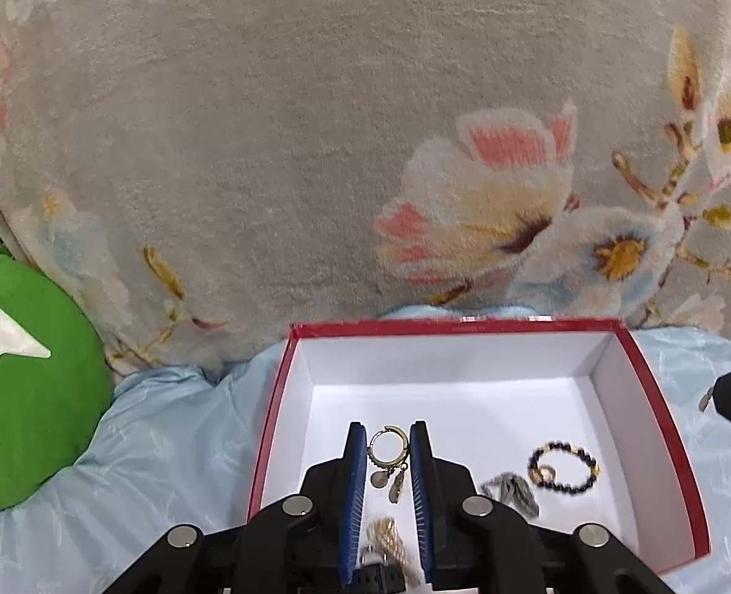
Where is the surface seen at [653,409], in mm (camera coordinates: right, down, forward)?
(248, 91, 249)

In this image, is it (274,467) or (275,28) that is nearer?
(275,28)

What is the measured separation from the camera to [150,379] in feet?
1.388

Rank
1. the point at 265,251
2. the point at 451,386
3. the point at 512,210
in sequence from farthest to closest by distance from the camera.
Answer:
1. the point at 451,386
2. the point at 265,251
3. the point at 512,210

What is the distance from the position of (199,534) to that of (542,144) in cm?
32.1

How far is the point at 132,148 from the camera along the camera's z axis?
0.262 m

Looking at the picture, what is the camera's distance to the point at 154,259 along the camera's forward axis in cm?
33.7

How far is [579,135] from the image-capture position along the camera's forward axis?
25.9cm

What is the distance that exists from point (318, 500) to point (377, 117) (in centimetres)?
25.8

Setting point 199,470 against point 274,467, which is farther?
point 199,470

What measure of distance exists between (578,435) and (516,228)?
0.212m

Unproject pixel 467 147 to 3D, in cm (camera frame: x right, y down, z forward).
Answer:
(7.7, -11.8, 27.5)

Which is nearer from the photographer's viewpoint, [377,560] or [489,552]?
[489,552]

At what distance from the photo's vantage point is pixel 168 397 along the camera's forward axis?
0.404 metres

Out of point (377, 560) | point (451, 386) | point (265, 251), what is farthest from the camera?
point (451, 386)

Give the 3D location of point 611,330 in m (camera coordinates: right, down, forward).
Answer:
(0.244, 0.028, 0.323)

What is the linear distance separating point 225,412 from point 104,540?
19.9cm

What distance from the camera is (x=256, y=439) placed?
34.6cm

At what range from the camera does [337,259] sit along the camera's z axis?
35.5 cm

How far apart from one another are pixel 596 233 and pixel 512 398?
0.191 meters

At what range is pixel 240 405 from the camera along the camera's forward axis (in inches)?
14.76

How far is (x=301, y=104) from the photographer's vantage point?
25.4 cm

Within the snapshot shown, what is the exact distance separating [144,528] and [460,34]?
19.17 inches
